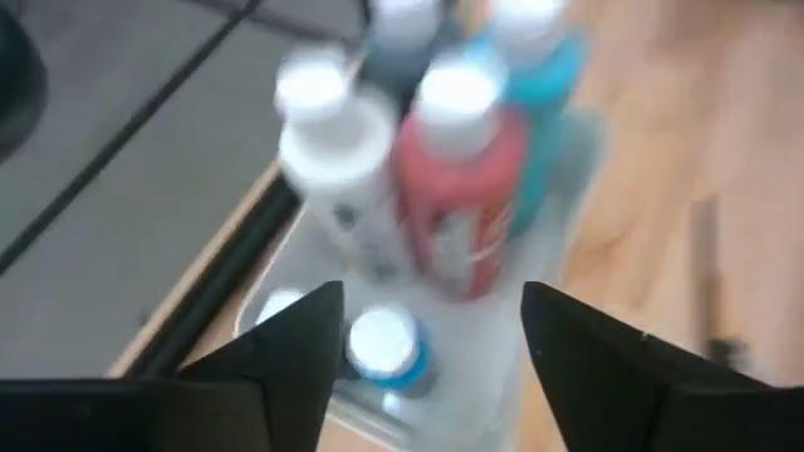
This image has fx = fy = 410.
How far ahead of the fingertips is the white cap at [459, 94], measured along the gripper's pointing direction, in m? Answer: 0.041
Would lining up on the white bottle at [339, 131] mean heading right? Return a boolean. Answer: False
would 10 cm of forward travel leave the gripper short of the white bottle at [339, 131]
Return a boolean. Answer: False
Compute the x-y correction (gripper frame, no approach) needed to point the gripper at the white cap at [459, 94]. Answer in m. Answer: right 0.007, then up 0.052
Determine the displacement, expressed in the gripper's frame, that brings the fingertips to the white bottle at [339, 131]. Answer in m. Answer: left 0.034, then up 0.038, then forward 0.057
